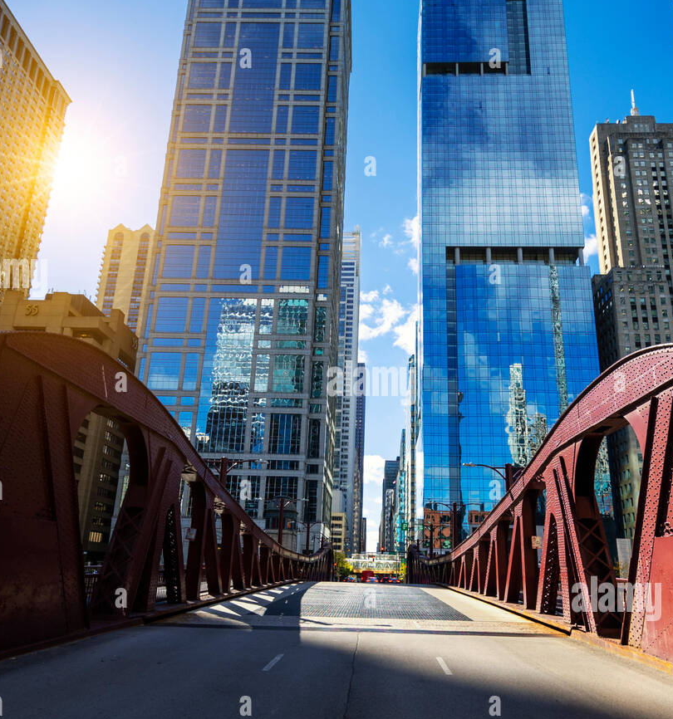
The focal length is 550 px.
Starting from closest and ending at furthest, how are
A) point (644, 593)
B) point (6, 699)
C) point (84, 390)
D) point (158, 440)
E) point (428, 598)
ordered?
1. point (6, 699)
2. point (644, 593)
3. point (84, 390)
4. point (158, 440)
5. point (428, 598)

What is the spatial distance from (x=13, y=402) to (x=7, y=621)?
3663mm

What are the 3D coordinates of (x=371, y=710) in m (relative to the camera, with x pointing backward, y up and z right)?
(-6.39, -4.35, 0.44)

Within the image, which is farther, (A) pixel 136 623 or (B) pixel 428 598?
(B) pixel 428 598

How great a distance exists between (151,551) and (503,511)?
40.7 ft

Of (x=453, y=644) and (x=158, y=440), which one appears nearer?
(x=453, y=644)

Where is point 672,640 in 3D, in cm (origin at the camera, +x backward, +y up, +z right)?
(-829, -462, 552)

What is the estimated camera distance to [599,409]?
11262mm

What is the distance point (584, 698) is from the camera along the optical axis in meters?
6.81

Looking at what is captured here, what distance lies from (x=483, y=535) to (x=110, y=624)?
58.1 feet

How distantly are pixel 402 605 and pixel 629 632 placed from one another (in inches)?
523

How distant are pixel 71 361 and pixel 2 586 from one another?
166 inches

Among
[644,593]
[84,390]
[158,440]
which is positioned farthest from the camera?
[158,440]

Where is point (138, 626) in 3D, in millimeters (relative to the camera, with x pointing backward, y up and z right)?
(-13083, -6506, -4773)

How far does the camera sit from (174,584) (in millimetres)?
16872

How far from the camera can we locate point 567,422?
13.0 metres

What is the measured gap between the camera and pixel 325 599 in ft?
79.8

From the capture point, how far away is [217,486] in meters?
18.8

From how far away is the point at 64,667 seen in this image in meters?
8.47

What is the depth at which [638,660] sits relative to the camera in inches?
356

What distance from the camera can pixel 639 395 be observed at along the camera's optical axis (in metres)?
9.70

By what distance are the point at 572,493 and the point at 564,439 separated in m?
1.31

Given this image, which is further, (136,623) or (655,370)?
(136,623)
